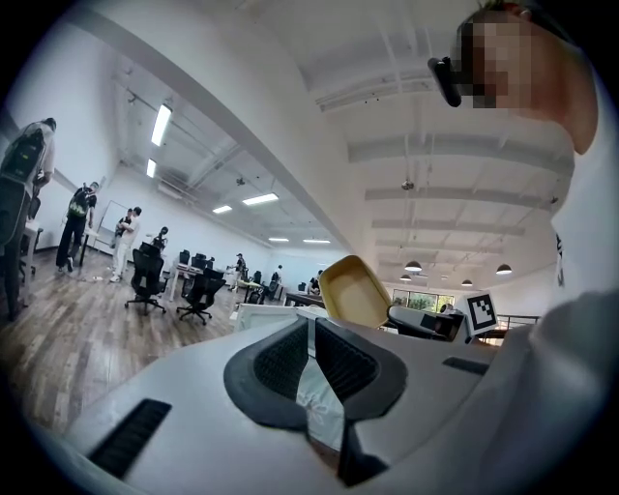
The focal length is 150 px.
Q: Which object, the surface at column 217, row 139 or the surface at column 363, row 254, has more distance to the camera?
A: That's the surface at column 363, row 254.
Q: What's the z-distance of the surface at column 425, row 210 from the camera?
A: Roughly 11.6 feet from the viewpoint.
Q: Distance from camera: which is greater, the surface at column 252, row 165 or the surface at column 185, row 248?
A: I think the surface at column 185, row 248.
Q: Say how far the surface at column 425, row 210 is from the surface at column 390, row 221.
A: It's about 4.2 feet.
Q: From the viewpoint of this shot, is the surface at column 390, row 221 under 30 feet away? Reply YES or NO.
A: YES.
